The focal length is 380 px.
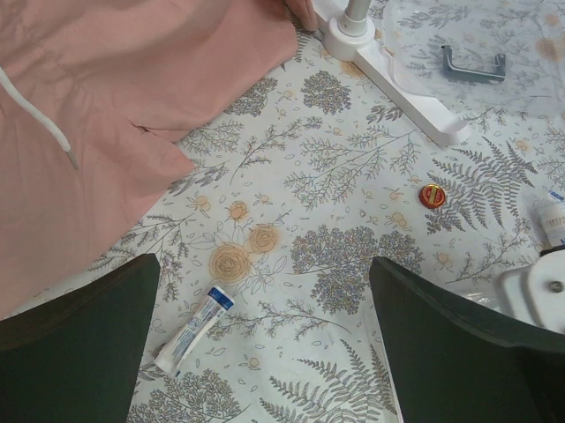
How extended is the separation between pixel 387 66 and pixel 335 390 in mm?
353

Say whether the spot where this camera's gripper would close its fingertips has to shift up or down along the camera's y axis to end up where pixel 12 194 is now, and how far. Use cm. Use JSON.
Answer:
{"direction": "up", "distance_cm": 3.0}

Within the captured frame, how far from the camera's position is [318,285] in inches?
14.32

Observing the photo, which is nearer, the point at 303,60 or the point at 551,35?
the point at 303,60

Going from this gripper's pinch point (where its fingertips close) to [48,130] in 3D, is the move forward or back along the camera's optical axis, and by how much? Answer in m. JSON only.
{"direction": "forward", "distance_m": 0.087}

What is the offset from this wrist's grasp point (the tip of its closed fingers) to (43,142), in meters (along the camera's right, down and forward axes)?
(-0.152, -0.066, 0.097)

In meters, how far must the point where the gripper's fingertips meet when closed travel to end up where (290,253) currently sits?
0.23

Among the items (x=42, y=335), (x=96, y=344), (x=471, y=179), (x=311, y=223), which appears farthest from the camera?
(x=471, y=179)

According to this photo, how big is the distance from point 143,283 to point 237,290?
9.09 inches

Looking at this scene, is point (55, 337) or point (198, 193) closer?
point (55, 337)

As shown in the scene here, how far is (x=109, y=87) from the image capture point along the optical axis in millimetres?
298

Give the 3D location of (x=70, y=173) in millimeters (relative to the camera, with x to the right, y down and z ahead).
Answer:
(-158, -29, 277)

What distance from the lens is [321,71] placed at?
459 millimetres

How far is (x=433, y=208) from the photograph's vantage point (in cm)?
40.3

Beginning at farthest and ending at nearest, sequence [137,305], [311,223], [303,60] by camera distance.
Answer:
[303,60] > [311,223] > [137,305]

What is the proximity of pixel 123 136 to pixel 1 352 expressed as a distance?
0.927 feet

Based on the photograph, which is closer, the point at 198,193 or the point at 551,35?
the point at 198,193

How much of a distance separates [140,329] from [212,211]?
0.850 feet

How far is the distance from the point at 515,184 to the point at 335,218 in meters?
0.21

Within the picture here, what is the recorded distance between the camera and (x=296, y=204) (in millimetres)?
393

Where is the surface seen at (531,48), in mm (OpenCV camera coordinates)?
(323, -213, 502)

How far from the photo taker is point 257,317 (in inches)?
13.70

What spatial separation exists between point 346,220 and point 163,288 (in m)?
0.19

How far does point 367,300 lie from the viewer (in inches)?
14.25

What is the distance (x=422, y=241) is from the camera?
390 millimetres

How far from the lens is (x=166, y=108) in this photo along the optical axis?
13.77 inches

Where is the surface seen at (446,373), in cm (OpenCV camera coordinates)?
(3.8, 3.8, 8.8)
